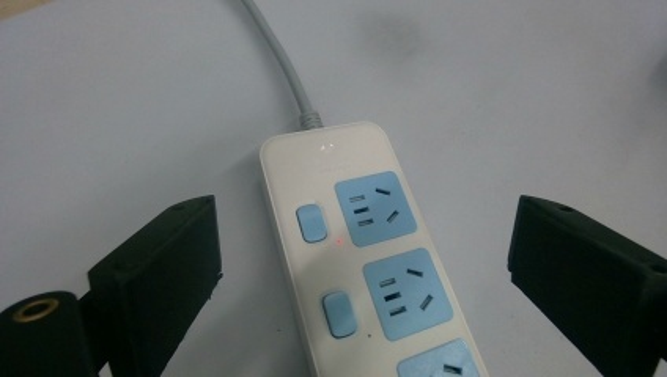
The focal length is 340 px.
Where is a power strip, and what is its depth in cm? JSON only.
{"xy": [383, 327], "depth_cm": 14.4}
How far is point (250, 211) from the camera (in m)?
0.185
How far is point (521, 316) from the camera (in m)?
0.186
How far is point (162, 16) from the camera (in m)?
0.229
